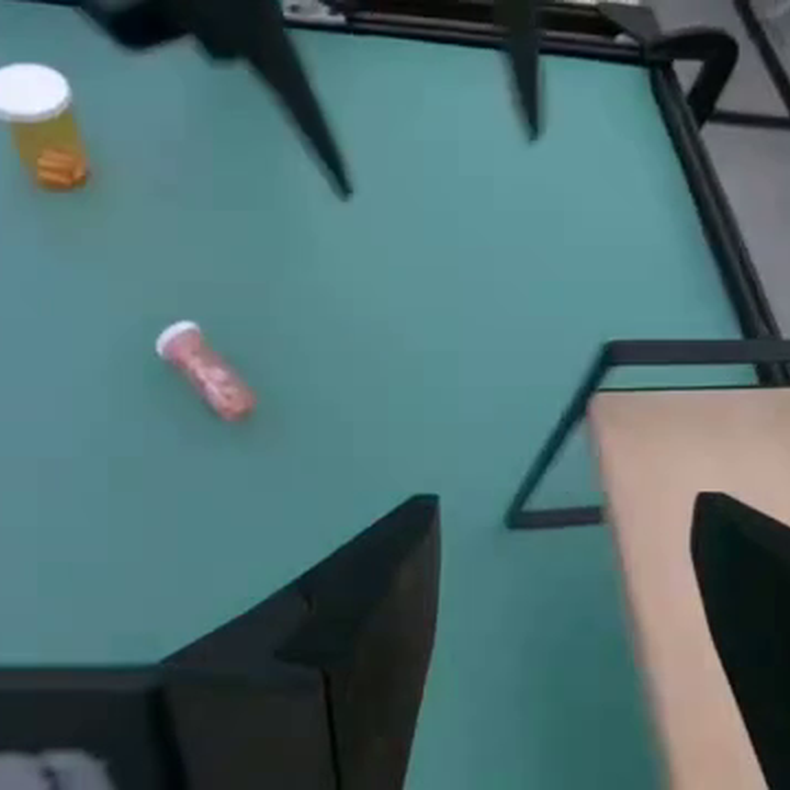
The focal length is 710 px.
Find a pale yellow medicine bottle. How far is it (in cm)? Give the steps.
Pixel: (23, 88)
Edges: (14, 139), (71, 111)
Apparent size = sqrt((71 - 14)^2 + (139 - 111)^2) = 64 px
Real size: about 3.9 cm
Depth = focal length * real size / apparent size = 710 * 3.9 / 64 = 43.3 cm
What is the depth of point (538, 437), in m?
0.45
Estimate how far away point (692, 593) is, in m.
0.26
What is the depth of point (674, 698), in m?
0.24
